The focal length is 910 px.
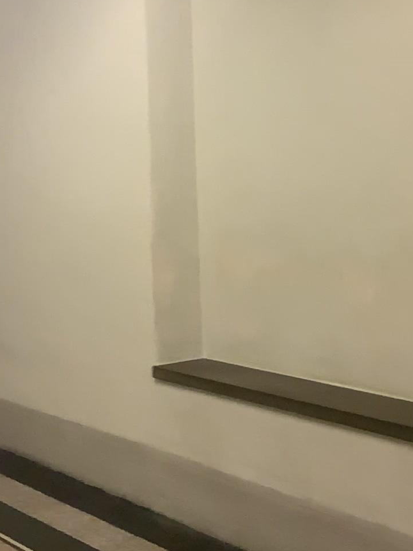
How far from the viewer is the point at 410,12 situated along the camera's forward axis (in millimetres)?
3383

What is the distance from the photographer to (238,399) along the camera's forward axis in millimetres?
3956

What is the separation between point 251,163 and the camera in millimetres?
4140

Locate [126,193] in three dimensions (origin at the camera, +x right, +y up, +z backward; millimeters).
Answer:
(-385, 395, -4384)

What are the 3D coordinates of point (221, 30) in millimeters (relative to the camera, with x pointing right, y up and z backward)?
(68, 1154, -4200)

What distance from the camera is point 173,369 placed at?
431 centimetres

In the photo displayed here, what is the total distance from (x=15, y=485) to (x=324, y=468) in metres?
1.90

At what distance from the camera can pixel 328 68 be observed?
3.72 metres

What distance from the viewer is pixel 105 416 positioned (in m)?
4.78

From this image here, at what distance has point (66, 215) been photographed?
4.89 m

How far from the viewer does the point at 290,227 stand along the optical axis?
3.99 meters

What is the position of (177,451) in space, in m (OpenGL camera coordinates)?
(-0.13, -0.81, -4.36)

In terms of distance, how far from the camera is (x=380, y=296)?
12.0 feet
